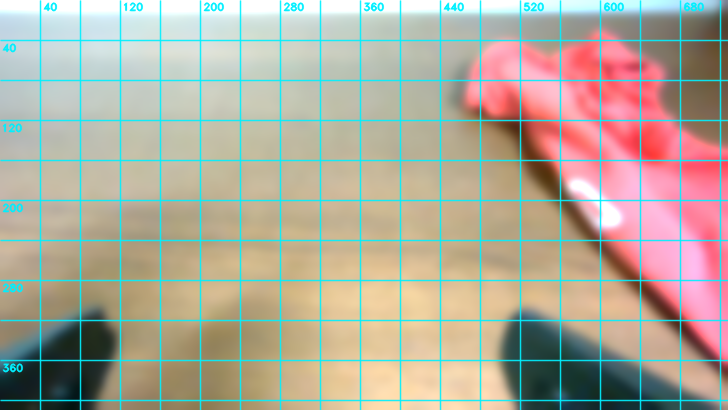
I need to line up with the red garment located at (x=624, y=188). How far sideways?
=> 210 mm to the right.
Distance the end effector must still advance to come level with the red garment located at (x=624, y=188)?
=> About 180 mm.
